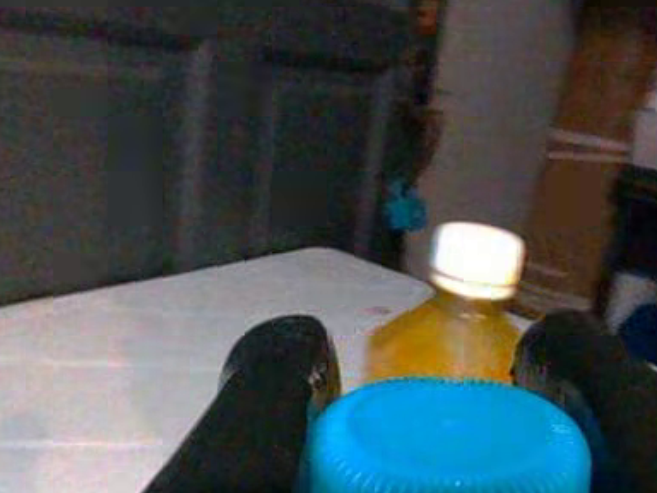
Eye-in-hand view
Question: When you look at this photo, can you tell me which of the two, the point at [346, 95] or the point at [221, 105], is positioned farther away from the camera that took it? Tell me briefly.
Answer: The point at [346, 95] is deeper.

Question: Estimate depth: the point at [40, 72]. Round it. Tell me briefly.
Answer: Looks like 59 cm.

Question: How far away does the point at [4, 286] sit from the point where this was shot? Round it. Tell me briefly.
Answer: The point at [4, 286] sits about 61 cm away.

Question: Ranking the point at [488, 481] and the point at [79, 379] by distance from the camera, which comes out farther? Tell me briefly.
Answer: The point at [79, 379] is more distant.

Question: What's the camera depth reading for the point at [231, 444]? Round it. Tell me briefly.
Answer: It's roughly 7 cm from the lens.

